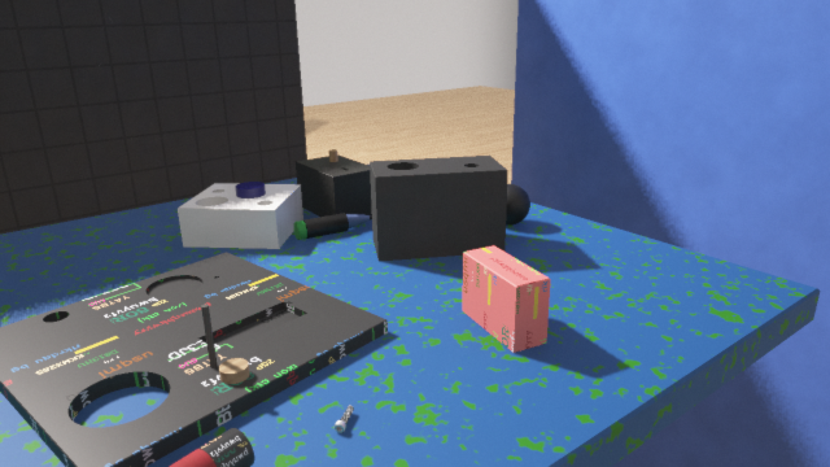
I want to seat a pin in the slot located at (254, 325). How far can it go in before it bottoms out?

0.6 centimeters

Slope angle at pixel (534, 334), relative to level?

90 degrees

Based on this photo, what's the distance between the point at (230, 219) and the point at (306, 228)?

7.3 centimeters

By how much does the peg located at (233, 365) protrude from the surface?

0.7 centimeters

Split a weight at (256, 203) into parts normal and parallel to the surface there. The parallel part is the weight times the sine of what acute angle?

5 degrees

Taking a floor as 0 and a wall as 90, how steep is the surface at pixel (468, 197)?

90 degrees

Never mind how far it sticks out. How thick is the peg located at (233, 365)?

1.7 centimeters

